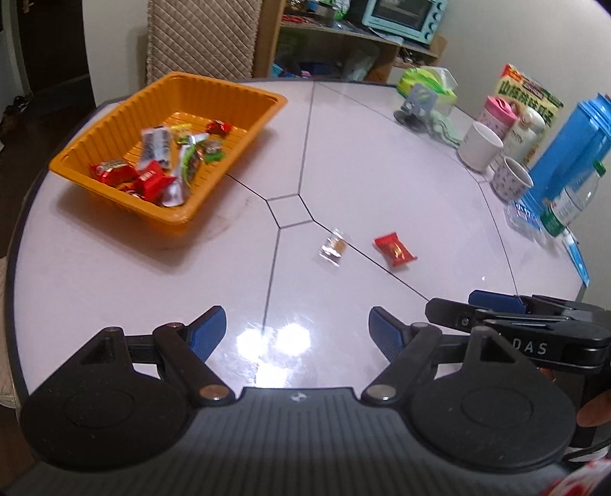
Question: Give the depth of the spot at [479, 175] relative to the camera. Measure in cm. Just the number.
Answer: 52.2

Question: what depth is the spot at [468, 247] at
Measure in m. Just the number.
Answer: 0.382

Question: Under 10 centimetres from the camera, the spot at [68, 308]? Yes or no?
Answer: no

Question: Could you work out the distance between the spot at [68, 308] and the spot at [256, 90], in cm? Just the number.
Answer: 38.2

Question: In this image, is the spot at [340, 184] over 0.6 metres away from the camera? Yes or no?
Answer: no

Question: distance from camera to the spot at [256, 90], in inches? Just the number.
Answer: 15.1

